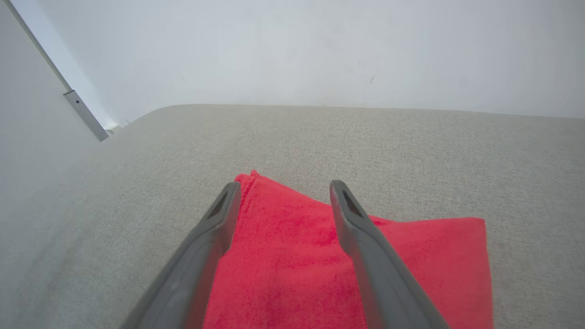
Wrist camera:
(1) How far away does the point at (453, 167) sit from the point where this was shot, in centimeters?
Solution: Approximately 24.5 centimeters.
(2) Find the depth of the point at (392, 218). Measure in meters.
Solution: About 0.210 meters.
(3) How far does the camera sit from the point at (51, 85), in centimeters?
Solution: Estimated at 82.2 centimeters.
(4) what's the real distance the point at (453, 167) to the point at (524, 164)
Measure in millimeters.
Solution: It's about 75 millimeters.
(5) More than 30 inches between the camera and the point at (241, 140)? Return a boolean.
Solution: false
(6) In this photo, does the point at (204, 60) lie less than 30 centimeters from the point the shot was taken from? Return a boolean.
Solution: false
